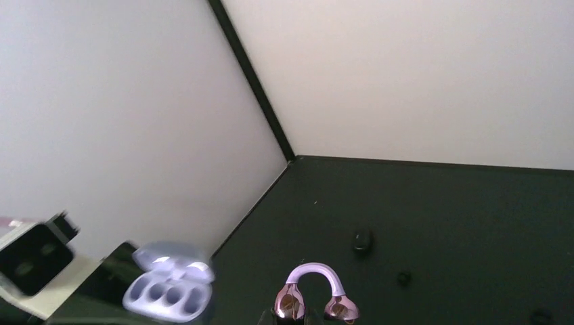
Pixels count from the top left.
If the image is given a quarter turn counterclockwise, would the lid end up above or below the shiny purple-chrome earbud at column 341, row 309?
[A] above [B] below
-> [B] below
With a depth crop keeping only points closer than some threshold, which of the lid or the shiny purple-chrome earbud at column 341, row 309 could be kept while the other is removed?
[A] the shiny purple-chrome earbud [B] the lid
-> [A] the shiny purple-chrome earbud
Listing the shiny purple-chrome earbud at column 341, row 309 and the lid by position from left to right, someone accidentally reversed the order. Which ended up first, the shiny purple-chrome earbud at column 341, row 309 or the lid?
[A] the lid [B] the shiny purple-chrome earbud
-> [B] the shiny purple-chrome earbud
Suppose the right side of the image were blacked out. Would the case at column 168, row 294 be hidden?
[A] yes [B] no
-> [B] no
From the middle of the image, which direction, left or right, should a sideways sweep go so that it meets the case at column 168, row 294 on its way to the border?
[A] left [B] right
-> [A] left
